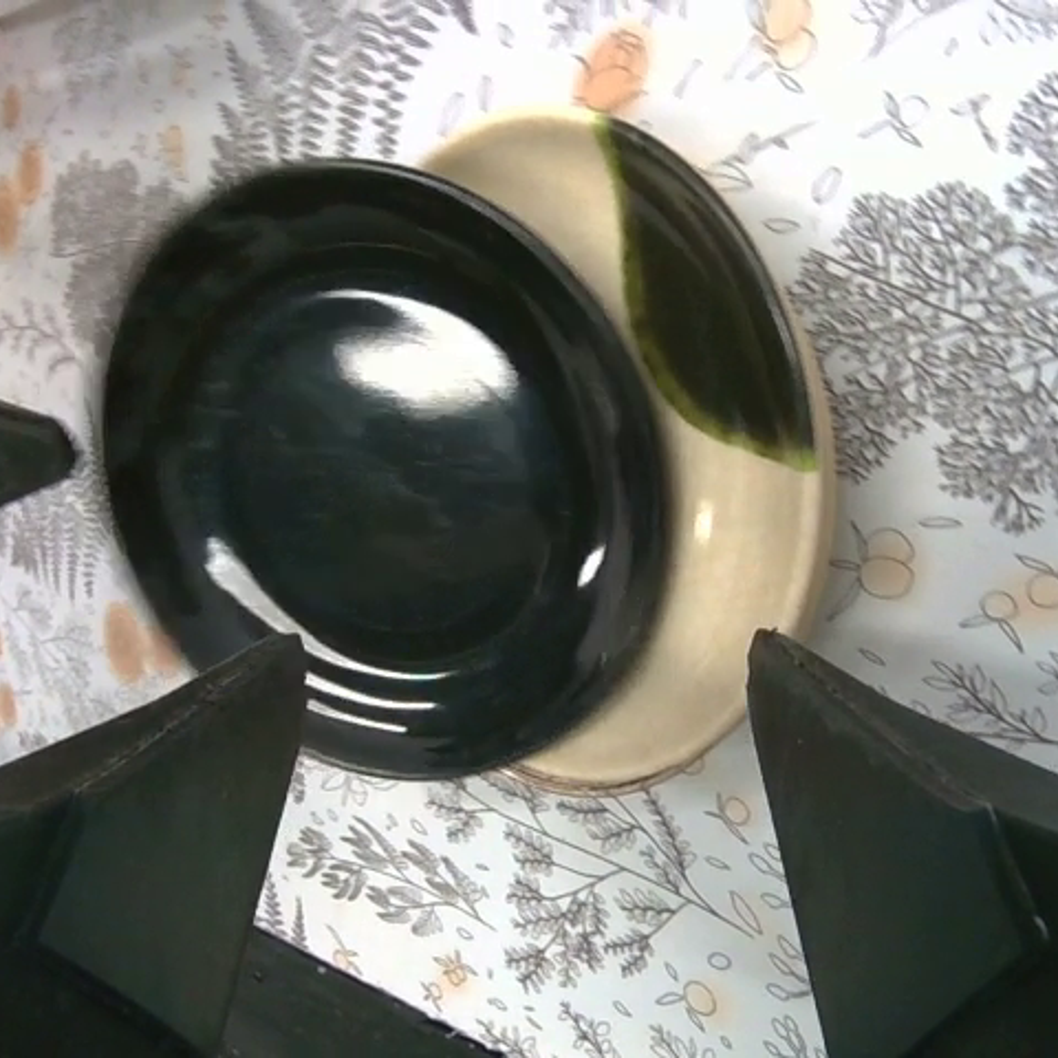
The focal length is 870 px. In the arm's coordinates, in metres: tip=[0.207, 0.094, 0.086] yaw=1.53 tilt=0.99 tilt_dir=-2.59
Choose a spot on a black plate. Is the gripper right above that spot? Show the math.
Black plate: at (373, 402)
Spot straight below the gripper: (657, 614)
Offset right in the picture ≈ -0.069 m
Offset up in the picture ≈ 0.045 m
Picture right, in the arm's axes = (cos(yaw), sin(yaw)) = (cos(1.53), sin(1.53)) = (0.041, 0.999)
Picture up, in the arm's axes = (-sin(yaw), cos(yaw)) = (-0.999, 0.041)
Move = offset right * picture right + offset up * picture up = -0.069 * (0.041, 0.999) + 0.045 * (-0.999, 0.041) = (-0.048, -0.067) m
Goal = tip + move = (0.207, 0.094) + (-0.048, -0.067) = (0.159, 0.027) m
Distance to move = sqrt((-0.048)^2 + (-0.067)^2) = 0.082 m
Lined up (within 0.02 m)? 0.082 >= 0.02, so no
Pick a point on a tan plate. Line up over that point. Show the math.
Tan plate: at (609, 197)
Spot straight below the gripper: (657, 614)
Offset right in the picture ≈ -0.005 m
Offset up in the picture ≈ 0.083 m
Picture right, in the arm's axes = (cos(yaw), sin(yaw)) = (cos(1.53), sin(1.53)) = (0.041, 0.999)
Picture up, in the arm's axes = (-sin(yaw), cos(yaw)) = (-0.999, 0.041)
Move = offset right * picture right + offset up * picture up = -0.005 * (0.041, 0.999) + 0.083 * (-0.999, 0.041) = (-0.083, -0.002) m
Goal = tip + move = (0.207, 0.094) + (-0.083, -0.002) = (0.124, 0.092) m
Distance to move = sqrt((-0.083)^2 + (-0.002)^2) = 0.083 m
Lined up already (within 0.02 m)? 0.083 >= 0.02, so no
